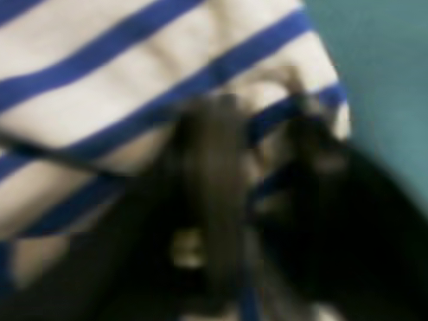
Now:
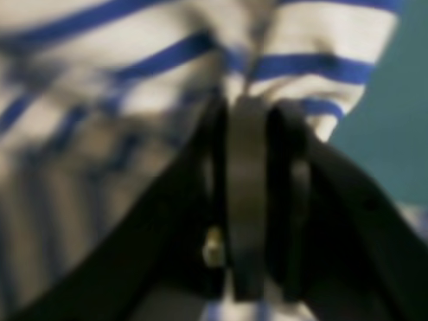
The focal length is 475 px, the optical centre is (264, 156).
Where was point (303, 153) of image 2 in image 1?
on the gripper
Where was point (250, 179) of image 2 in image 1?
moved
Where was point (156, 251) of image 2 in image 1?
on the gripper
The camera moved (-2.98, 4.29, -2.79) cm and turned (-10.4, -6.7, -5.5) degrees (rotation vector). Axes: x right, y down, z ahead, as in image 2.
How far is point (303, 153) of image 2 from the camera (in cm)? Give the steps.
Same point in image 1: it moves with the camera, so can't triangulate
Depth ≈ 9.4 cm
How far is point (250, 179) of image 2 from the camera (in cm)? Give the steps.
Same point in image 1: it moved, so can't triangulate
Depth ≈ 9.2 cm
